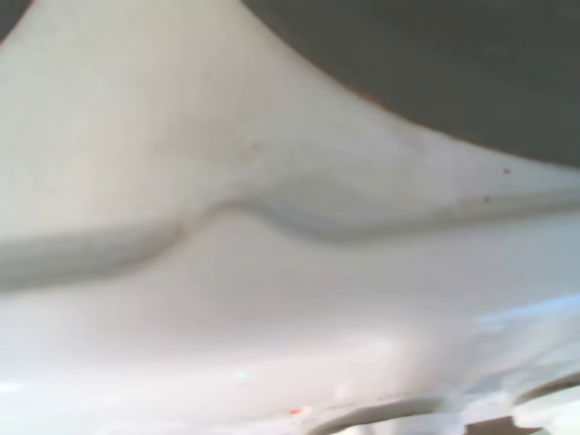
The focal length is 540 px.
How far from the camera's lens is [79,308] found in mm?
102

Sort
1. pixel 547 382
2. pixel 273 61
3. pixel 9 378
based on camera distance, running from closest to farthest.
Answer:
pixel 9 378 < pixel 273 61 < pixel 547 382

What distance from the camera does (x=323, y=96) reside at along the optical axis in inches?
4.89

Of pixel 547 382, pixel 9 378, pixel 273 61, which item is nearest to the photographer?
pixel 9 378

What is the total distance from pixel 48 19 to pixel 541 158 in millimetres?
115

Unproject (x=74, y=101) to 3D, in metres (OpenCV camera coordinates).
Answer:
(-0.047, -0.025, 0.116)

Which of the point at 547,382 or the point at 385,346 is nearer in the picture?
the point at 385,346

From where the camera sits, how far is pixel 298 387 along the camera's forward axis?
0.379 feet

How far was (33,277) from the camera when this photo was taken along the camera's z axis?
10.7 centimetres

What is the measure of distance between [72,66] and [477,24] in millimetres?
93

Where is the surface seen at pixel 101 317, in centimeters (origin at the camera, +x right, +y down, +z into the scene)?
(-3.7, 1.8, 10.2)

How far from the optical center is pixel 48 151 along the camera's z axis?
114 millimetres

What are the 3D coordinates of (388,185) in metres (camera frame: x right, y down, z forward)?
(0.021, -0.008, 0.125)

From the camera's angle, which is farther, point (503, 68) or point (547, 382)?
point (547, 382)

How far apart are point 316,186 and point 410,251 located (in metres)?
0.026

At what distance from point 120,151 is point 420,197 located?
6.7 cm

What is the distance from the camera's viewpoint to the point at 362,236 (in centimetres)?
11.4

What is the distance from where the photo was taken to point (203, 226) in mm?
112

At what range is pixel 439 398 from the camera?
14.8 centimetres

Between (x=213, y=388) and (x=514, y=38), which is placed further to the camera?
(x=514, y=38)

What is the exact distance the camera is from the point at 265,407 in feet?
0.401

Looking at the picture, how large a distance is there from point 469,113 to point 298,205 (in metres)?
0.047

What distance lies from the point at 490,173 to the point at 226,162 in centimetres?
6.2
